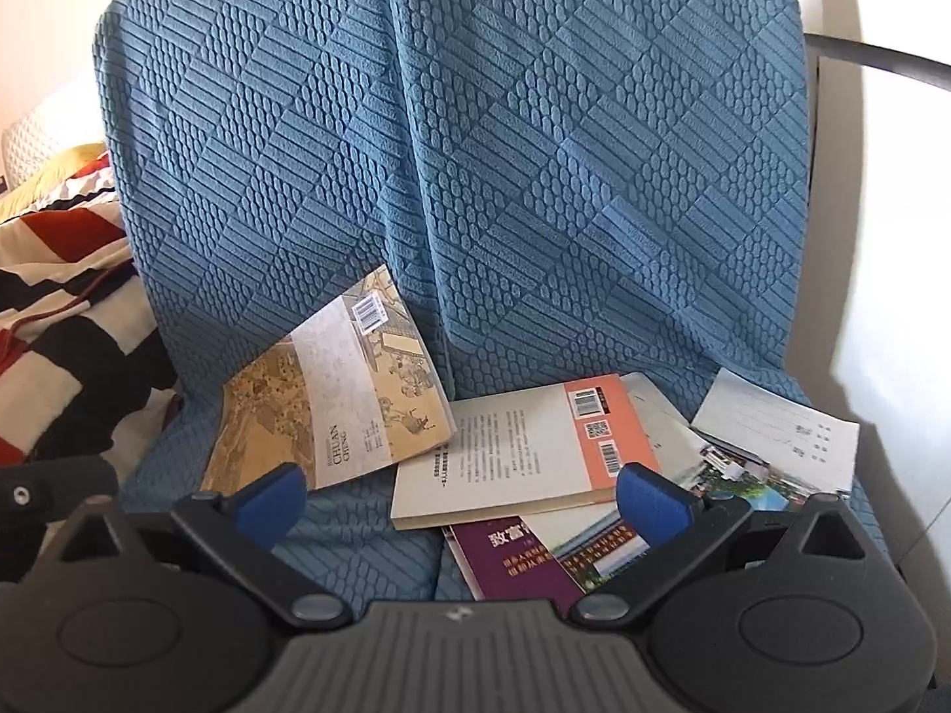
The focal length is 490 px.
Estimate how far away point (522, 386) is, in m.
0.461
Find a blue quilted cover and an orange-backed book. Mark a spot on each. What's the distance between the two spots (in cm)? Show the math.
Blue quilted cover: at (564, 143), depth ≈ 34.7 cm
Orange-backed book: at (553, 447), depth ≈ 37.8 cm
Difference in the image plane ≈ 23.8 cm
Depth difference = 37.8 − 34.7 = 3.1 cm
Straight-line distance = √(difference in the image plane² + depth difference²) = √(23.8² + 3.1²) = 24.0 cm
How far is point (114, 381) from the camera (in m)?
0.433
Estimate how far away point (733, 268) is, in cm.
38.2
